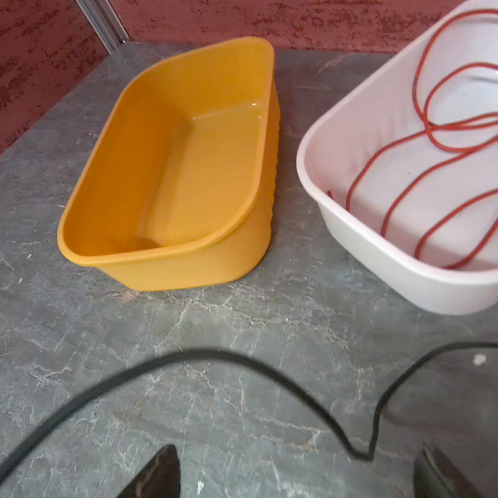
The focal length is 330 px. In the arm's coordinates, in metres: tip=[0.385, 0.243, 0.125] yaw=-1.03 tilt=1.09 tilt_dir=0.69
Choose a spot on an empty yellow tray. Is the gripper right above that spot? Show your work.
Empty yellow tray: at (183, 265)
Going straight down, the gripper lands at: (341, 491)
Error right in the picture ~ -0.091 m
Error up in the picture ~ 0.126 m
Picture right, in the arm's axes = (cos(yaw), sin(yaw)) = (cos(-1.03), sin(-1.03)) = (0.515, -0.857)
Picture up, in the arm's axes = (-sin(yaw), cos(yaw)) = (0.857, 0.515)
Move = error right * picture right + error up * picture up = -0.091 * (0.515, -0.857) + 0.126 * (0.857, 0.515) = (0.061, 0.143) m
Goal = tip + move = (0.385, 0.243) + (0.061, 0.143) = (0.446, 0.386) m
Length of the move = sqrt(0.061**2 + 0.143**2) = 0.155 m
Lined up (within 0.02 m)? 0.155 >= 0.02, so no
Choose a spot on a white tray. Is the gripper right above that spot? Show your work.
White tray: at (463, 291)
Going straight down, the gripper lands at: (341, 491)
Error right in the picture ~ 0.076 m
Error up in the picture ~ 0.076 m
Picture right, in the arm's axes = (cos(yaw), sin(yaw)) = (cos(-1.03), sin(-1.03)) = (0.515, -0.857)
Picture up, in the arm's axes = (-sin(yaw), cos(yaw)) = (0.857, 0.515)
Move = error right * picture right + error up * picture up = 0.076 * (0.515, -0.857) + 0.076 * (0.857, 0.515) = (0.104, -0.026) m
Goal = tip + move = (0.385, 0.243) + (0.104, -0.026) = (0.489, 0.217) m
Length of the move = sqrt(0.104**2 + (-0.026)**2) = 0.107 m
Lined up (within 0.02 m)? 0.107 >= 0.02, so no
